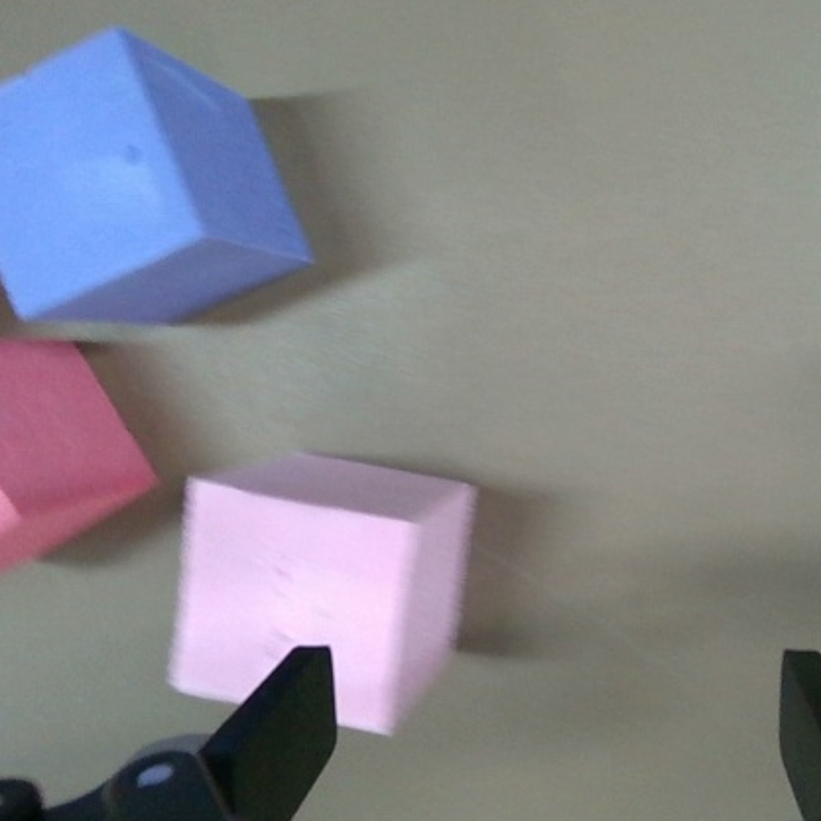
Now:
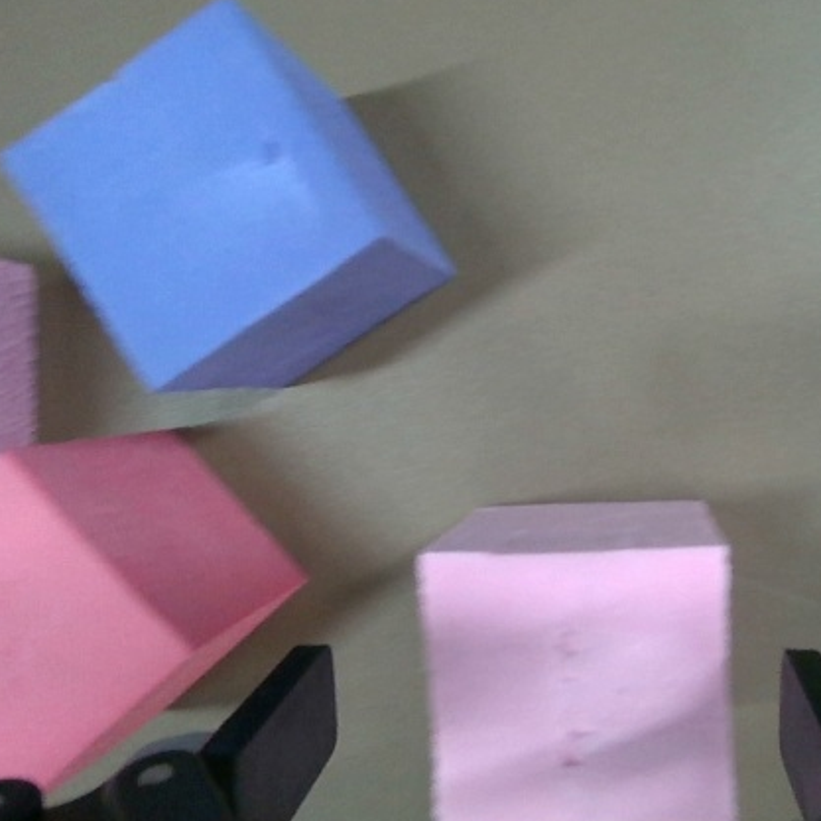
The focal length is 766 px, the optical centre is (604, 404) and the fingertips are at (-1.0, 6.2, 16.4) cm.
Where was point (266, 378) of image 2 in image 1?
[143, 318]
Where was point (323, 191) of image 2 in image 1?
[167, 194]
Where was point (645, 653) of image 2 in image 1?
[341, 588]
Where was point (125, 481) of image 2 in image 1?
[9, 378]
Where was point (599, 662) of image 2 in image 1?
[306, 587]
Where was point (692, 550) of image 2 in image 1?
[386, 519]
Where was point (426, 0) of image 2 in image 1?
[326, 28]
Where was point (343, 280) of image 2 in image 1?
[177, 262]
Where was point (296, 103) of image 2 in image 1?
[156, 122]
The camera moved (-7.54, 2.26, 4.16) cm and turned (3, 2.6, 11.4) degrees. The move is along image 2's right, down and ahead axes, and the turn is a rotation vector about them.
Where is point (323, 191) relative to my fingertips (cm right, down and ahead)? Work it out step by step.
Match in image 1: (167, 194)
Lens distortion: small
Without the rotation = (167, 194) rotated by (-3, -2.6, -11.4) degrees = (95, 326)
Shift in x = 95 − 323 = -228 px
Pixels from centre = 95 − 604 = -509 px
Depth = (focal length × move right − pixels from centre × move ahead) / shift = (766 × (-7.54) − (-509) × 4.16) / (-228) = (-5775.64 − (-2117.44)) / (-228) = -3658.2 / (-228) = 16.0 cm
Right of the camera = (x − centre x) × depth / focal length = (323 − 604) × 16.0 / 766 = -5.9 cm
Down from the camera = (y − centre y) × depth / focal length = (191 − 404) × 16.0 / 766 = -4.4 cm
From the fingertips = (right, down, depth) − fingertips = (-5.9, -4.4, 16.0) − (-1.0, 6.2, 16.4) = (-4.9, -10.6, -0.4) cm
Between the fingers? no
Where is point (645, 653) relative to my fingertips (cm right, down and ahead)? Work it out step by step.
Match in image 1: (341, 588)
Lens distortion: small
Without the rotation = (341, 588) rotated by (-3, -2.6, -11.4) degrees = (344, 688)
Shift in x = 344 − 645 = -301 px
Pixels from centre = 344 − 604 = -260 px
Depth = (focal length × move right − pixels from centre × move ahead) / shift = (766 × (-7.54) − (-260) × 4.16) / (-301) = (-5775.64 − (-1081.6)) / (-301) = -4694.04 / (-301) = 15.6 cm
Right of the camera = (x − centre x) × depth / focal length = (645 − 604) × 15.6 / 766 = 0.8 cm
Down from the camera = (y − centre y) × depth / focal length = (653 − 404) × 15.6 / 766 = 5.1 cm
From the fingertips = (right, down, depth) − fingertips = (0.8, 5.1, 15.6) − (-1.0, 6.2, 16.4) = (1.8, -1.1, -0.8) cm
Between the fingers? maybe
